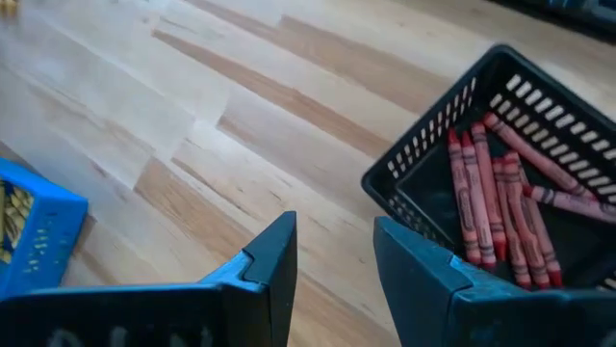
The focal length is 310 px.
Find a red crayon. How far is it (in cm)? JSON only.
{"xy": [477, 129], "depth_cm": 21.2}
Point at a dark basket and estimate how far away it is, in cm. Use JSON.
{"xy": [505, 87], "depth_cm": 18.8}
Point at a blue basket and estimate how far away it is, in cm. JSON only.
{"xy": [33, 273], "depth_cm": 26.1}
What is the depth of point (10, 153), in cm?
33.2
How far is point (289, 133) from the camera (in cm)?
25.7
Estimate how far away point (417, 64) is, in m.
0.24
